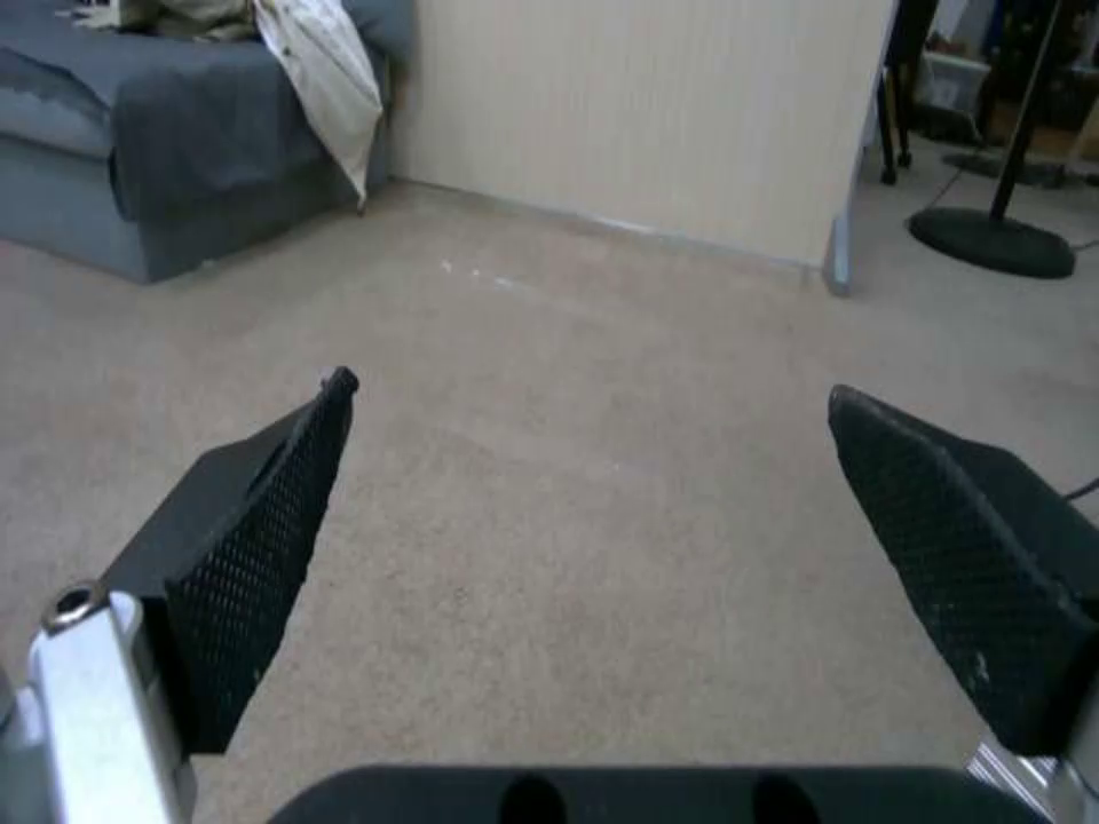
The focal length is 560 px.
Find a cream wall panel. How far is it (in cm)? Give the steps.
Location: (642, 103)
Edge pixels: (406, 70), (862, 144)
Size in the image = √((862 - 406)² + (144 - 70)²) = 462 px
Real size ≈ 108.5 cm
Depth = focal length × real size / size in the image = 560 × 108.5 / 462 = 131.5 cm
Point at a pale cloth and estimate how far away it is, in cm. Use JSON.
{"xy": [325, 73], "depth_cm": 114.0}
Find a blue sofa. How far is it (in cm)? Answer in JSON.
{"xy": [137, 136], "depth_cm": 85.9}
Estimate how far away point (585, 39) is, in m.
1.267
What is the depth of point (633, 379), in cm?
83.8
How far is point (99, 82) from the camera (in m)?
0.821
